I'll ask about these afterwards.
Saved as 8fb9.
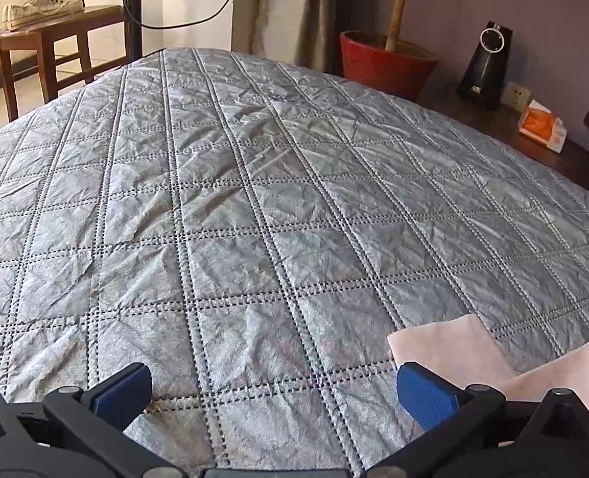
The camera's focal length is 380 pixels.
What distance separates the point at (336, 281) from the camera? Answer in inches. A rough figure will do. approx. 6 in
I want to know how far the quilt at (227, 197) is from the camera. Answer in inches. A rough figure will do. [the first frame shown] approx. 8 in
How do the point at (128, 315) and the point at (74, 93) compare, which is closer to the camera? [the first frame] the point at (128, 315)
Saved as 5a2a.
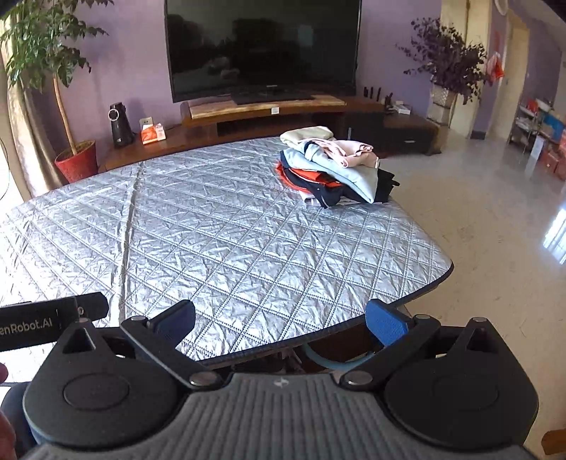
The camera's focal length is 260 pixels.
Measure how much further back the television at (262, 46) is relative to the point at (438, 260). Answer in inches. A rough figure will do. approx. 23 in
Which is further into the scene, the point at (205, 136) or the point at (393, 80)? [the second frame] the point at (393, 80)
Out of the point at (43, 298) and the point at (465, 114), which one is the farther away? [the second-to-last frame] the point at (465, 114)
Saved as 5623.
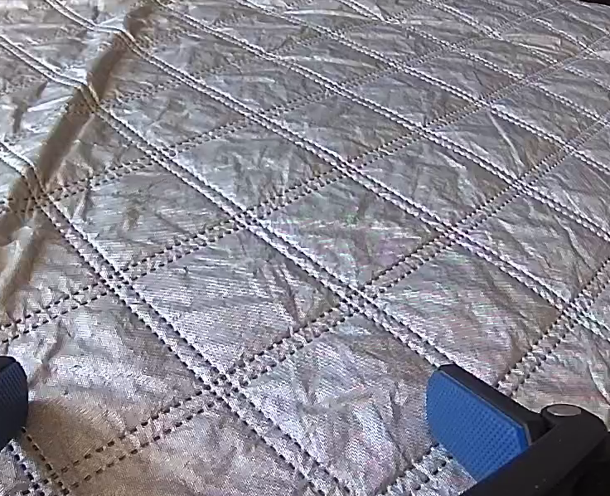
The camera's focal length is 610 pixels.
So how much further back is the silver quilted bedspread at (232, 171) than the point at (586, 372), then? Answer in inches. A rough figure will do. approx. 2 in
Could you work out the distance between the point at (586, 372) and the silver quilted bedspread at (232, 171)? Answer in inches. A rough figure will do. approx. 5 in
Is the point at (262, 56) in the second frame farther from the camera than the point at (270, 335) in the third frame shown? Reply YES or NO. YES
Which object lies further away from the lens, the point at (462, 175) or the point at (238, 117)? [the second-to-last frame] the point at (462, 175)
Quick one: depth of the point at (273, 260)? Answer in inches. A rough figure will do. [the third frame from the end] approx. 6 in
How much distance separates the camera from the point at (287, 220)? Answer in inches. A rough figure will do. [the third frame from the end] approx. 7 in
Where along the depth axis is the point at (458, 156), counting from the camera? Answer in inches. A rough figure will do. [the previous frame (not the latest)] approx. 68 in
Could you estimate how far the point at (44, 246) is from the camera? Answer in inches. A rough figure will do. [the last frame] approx. 7 in
